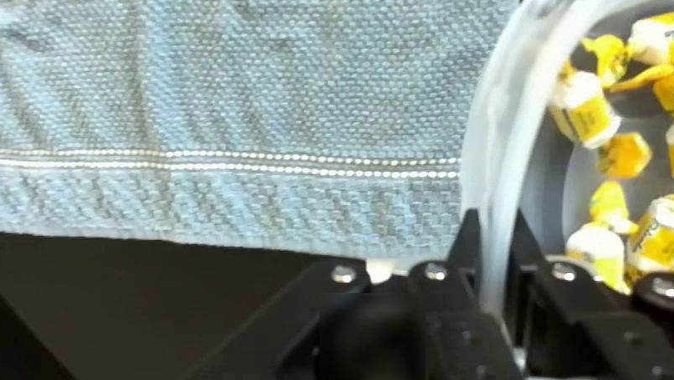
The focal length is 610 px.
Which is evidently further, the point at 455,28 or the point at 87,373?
the point at 87,373

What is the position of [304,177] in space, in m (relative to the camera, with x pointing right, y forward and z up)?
(-0.019, 0.379, 0.008)

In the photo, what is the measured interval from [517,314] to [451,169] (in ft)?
0.830

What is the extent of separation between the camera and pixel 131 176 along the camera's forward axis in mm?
409

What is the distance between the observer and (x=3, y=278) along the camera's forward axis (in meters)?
0.488

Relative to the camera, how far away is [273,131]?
37.0 cm

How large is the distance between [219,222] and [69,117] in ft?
0.374

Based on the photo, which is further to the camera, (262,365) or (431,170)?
(431,170)

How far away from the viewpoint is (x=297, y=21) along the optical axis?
33.8cm

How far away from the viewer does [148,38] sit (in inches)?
14.20

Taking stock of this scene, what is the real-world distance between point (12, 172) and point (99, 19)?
0.135m

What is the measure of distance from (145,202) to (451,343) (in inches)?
13.85

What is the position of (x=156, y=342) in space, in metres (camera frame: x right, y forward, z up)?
(-0.137, 0.480, -0.117)

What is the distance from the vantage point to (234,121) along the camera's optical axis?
1.228 feet

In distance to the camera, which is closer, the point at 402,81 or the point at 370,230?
the point at 402,81

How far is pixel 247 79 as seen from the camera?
36.0 cm

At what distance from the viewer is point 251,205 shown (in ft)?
1.303

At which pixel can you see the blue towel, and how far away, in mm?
[217,68], 361 mm

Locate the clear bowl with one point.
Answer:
(505,142)
